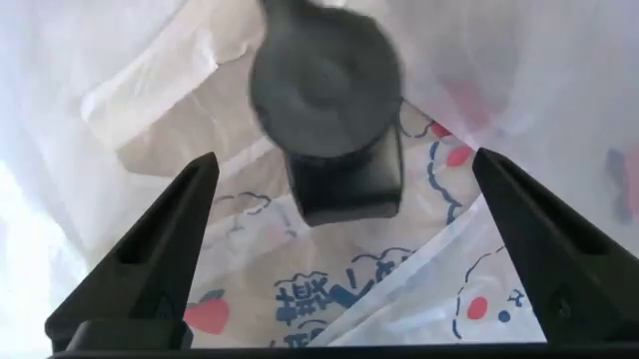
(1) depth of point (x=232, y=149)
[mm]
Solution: 177 mm.
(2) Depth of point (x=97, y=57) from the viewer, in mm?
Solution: 185 mm.
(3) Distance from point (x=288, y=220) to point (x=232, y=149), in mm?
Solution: 49 mm.
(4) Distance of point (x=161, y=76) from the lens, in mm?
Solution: 180 mm.
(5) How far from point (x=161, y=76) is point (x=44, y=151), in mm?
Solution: 79 mm.
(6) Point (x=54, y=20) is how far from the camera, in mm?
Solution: 190 mm.
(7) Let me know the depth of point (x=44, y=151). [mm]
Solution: 183 mm.
